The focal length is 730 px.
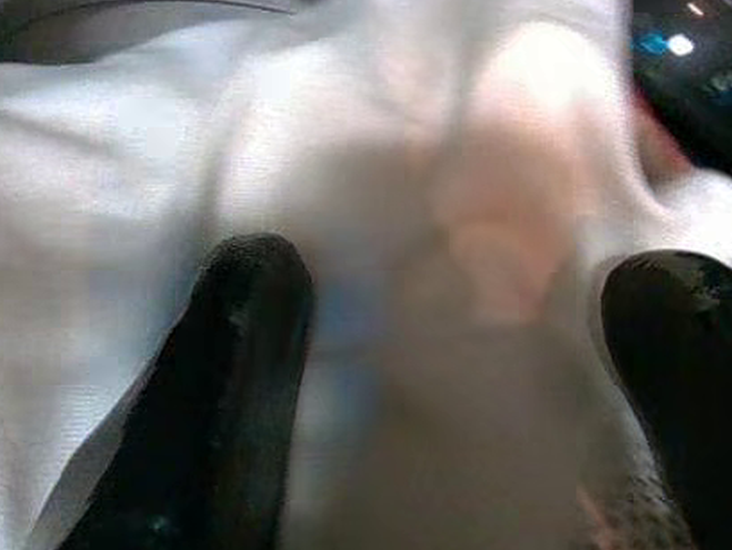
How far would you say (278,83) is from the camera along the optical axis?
128mm

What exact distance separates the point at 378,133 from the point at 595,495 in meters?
0.07

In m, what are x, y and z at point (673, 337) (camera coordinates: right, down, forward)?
(0.036, 0.007, 0.084)

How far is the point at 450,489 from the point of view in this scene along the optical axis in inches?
3.69

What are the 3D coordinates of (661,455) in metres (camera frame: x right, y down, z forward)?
(0.036, 0.022, 0.088)

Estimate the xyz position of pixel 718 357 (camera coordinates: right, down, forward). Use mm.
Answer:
(37, 9, 74)

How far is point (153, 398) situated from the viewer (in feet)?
0.22

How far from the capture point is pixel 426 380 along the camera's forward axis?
0.337 ft

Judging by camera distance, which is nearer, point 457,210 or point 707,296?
point 707,296

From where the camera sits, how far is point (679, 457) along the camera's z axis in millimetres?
83

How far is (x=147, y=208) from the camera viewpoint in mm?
115

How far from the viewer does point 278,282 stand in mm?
88

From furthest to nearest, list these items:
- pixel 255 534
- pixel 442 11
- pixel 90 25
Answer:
pixel 90 25, pixel 442 11, pixel 255 534

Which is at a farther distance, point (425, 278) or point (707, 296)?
point (425, 278)

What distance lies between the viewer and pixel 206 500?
0.06 metres

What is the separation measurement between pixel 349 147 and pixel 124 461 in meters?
0.07

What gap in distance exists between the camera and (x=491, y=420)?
0.10m

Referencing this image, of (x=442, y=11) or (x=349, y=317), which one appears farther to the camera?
(x=442, y=11)

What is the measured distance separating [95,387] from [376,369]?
0.04 metres

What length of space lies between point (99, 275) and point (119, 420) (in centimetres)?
4.6

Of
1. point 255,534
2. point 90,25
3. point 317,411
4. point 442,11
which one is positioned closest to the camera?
point 255,534

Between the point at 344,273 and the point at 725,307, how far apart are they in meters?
0.05
